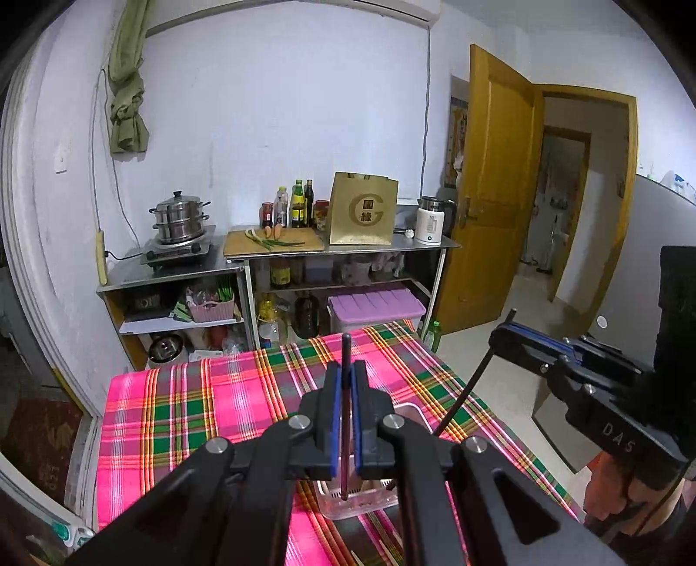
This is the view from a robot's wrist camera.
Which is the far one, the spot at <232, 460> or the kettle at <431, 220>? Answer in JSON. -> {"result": "kettle at <431, 220>"}
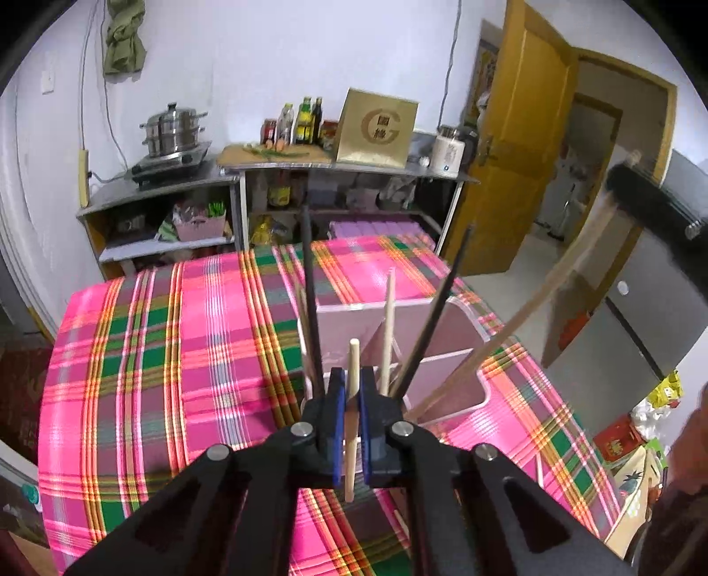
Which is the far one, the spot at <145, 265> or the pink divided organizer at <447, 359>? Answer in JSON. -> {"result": "spot at <145, 265>"}
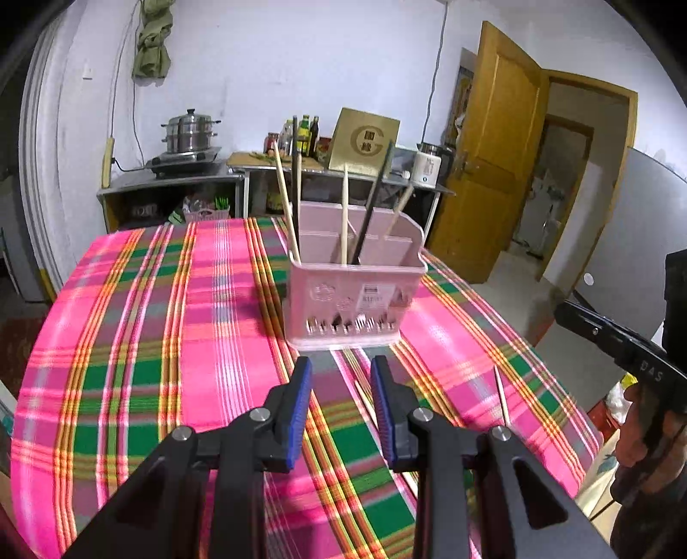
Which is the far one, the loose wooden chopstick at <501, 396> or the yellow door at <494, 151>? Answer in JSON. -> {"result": "yellow door"}
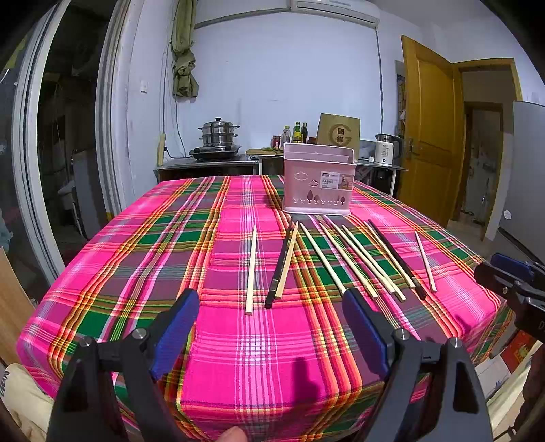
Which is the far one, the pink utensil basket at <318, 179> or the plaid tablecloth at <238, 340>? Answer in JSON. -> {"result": "pink utensil basket"}
